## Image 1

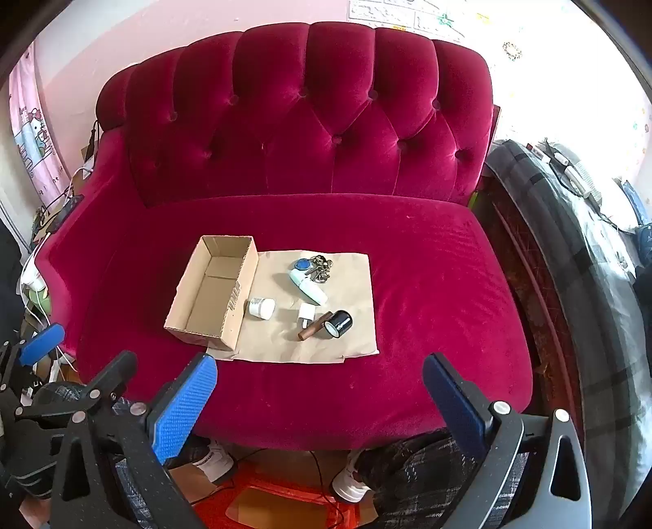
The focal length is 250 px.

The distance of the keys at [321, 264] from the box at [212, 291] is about 22.9 cm.
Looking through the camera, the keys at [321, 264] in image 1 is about 50.8 cm away.
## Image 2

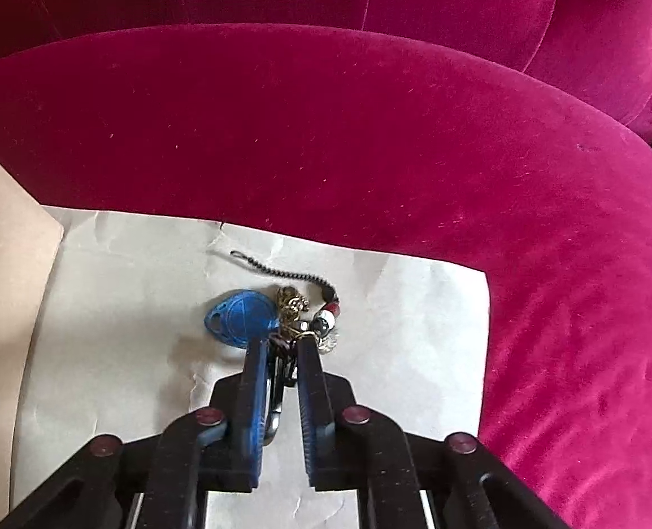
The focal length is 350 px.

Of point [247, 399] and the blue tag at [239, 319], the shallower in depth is point [247, 399].
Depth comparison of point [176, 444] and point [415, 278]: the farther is point [415, 278].
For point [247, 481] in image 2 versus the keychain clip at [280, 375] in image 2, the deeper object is the keychain clip at [280, 375] in image 2.
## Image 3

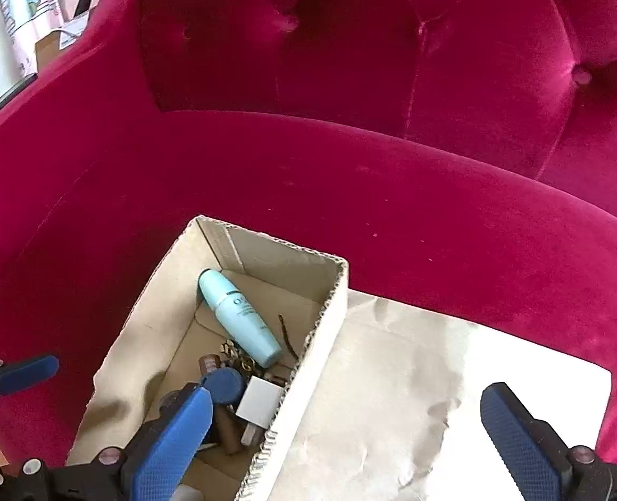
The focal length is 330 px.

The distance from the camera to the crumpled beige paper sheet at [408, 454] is 18.6 cm.
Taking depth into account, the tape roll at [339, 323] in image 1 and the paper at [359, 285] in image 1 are 11.0 cm apart.
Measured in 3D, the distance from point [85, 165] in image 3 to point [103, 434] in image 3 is 39.5 cm.
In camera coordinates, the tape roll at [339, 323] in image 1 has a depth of 41.5 cm.
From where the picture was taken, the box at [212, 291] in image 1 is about 47.9 cm away.
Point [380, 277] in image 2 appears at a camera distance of 16.8 cm.
